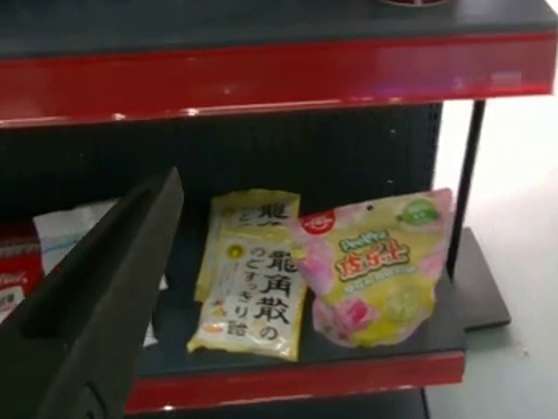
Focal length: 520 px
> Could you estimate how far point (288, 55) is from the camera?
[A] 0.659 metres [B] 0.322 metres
[B] 0.322 metres
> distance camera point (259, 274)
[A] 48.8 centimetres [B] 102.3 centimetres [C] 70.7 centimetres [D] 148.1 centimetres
[C] 70.7 centimetres
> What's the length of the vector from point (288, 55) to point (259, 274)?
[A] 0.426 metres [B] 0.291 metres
[A] 0.426 metres
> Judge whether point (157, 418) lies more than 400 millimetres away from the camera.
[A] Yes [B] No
[A] Yes
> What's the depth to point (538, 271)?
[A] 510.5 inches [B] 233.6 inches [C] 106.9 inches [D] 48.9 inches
[D] 48.9 inches
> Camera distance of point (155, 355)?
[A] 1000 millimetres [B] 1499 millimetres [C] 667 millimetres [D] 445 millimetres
[C] 667 millimetres
